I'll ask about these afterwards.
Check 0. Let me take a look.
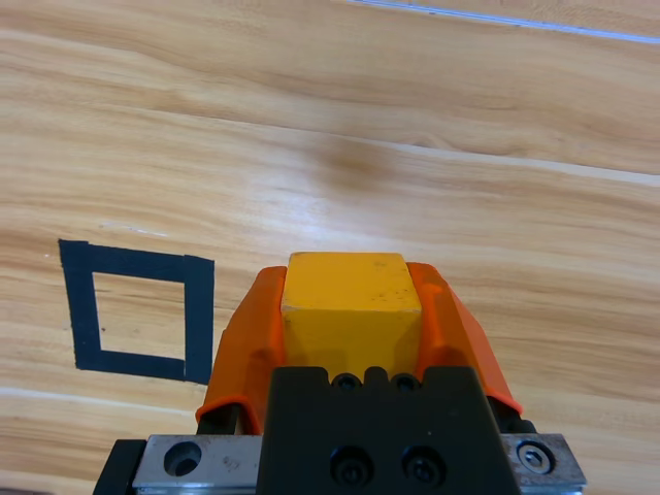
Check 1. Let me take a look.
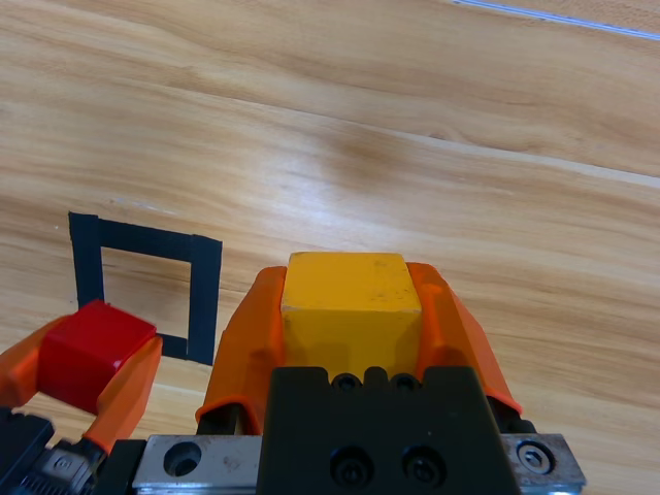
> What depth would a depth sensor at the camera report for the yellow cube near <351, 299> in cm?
11.8 centimetres
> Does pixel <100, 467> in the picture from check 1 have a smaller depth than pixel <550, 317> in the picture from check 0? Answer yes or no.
yes
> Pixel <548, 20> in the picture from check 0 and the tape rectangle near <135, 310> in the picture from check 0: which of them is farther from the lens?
the tape rectangle near <135, 310> in the picture from check 0
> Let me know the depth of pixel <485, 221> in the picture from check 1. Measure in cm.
24.3 centimetres
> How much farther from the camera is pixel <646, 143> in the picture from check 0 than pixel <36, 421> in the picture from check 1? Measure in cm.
5.8 centimetres
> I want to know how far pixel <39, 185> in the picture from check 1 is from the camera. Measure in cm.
25.4 centimetres
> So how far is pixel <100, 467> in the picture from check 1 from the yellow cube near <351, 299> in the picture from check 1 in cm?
14.5 centimetres
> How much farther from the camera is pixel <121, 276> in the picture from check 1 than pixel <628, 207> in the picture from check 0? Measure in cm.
4.1 centimetres
